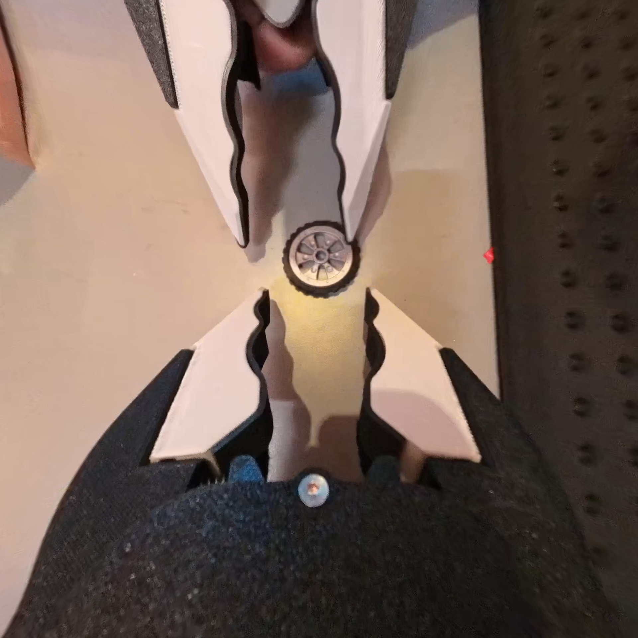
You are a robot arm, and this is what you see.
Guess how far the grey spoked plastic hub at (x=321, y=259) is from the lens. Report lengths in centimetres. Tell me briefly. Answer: The depth of the grey spoked plastic hub at (x=321, y=259) is 16.7 centimetres.
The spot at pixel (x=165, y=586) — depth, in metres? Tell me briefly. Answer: In this image, the depth of the spot at pixel (x=165, y=586) is roughly 0.040 metres.
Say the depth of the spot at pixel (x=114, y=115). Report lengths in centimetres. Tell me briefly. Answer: The distance between the lens and the spot at pixel (x=114, y=115) is 18.7 centimetres.
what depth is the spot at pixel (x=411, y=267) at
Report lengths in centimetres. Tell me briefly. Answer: The spot at pixel (x=411, y=267) sits 16.5 centimetres from the camera.
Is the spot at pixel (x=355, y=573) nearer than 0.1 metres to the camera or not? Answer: Yes.
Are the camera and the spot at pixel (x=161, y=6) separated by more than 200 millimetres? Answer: No.
